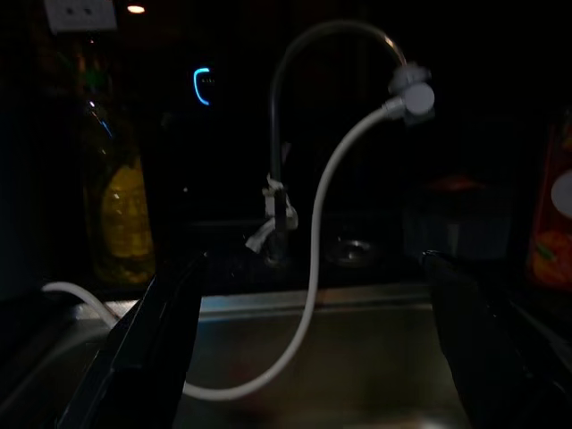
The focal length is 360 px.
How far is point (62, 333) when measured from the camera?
39.3cm

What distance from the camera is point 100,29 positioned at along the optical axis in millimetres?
422

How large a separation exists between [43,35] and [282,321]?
1.437 feet

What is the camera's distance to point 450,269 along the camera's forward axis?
0.091 metres

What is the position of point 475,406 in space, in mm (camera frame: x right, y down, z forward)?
(41, 43, 77)

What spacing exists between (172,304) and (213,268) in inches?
16.40

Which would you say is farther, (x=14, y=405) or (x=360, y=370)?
(x=360, y=370)

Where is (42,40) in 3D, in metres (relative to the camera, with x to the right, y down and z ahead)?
(-0.284, -0.195, 0.419)

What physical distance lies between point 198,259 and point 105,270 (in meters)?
0.428

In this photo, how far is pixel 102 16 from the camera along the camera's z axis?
417 mm

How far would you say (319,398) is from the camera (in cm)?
44.5

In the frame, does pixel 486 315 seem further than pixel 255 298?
No

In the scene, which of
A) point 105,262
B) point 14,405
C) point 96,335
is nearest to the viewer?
point 14,405

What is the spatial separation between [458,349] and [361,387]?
16.28 inches

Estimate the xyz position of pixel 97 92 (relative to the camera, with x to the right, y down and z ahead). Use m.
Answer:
(-0.211, -0.129, 0.402)

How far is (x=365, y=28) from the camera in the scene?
1.168 ft

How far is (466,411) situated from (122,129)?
432mm

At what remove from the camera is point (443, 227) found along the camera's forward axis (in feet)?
1.520

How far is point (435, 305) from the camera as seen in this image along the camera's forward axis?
3.94 inches

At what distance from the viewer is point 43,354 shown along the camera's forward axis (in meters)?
0.363

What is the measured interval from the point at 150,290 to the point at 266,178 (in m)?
0.417

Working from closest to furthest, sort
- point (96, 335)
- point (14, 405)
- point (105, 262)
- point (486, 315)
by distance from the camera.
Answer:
point (486, 315)
point (14, 405)
point (96, 335)
point (105, 262)

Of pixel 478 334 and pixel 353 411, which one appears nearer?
pixel 478 334
